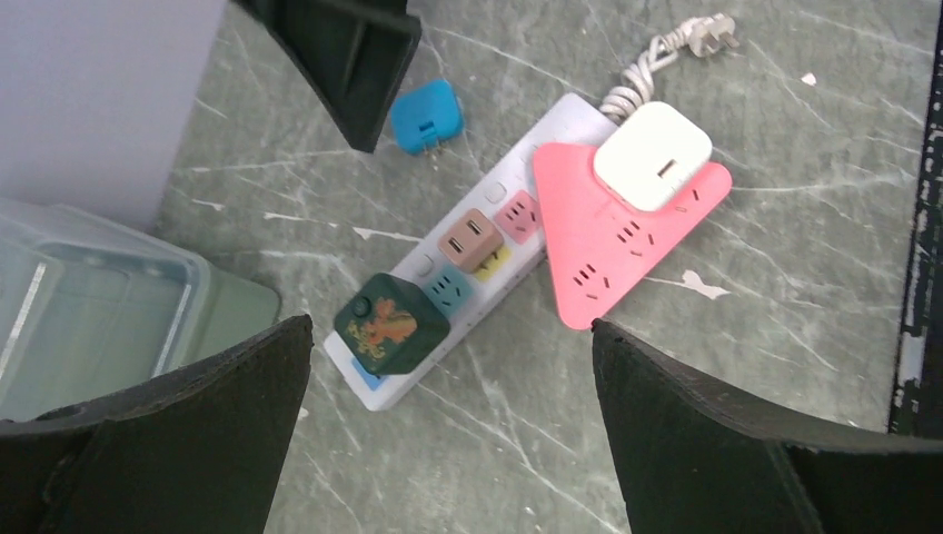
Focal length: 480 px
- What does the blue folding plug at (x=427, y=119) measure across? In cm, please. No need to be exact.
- I'd put it at 7 cm.
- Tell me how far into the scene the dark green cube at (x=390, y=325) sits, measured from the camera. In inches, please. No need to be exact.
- About 13 in from the camera.
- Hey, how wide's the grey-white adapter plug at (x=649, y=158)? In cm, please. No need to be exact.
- Something like 7 cm.
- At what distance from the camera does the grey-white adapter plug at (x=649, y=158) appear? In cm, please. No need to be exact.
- Depth: 31 cm.
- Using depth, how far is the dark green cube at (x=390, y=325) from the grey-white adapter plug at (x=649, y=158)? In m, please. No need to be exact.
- I'd say 0.21 m.
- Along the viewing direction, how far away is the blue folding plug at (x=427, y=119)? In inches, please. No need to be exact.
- It's 17 in away.
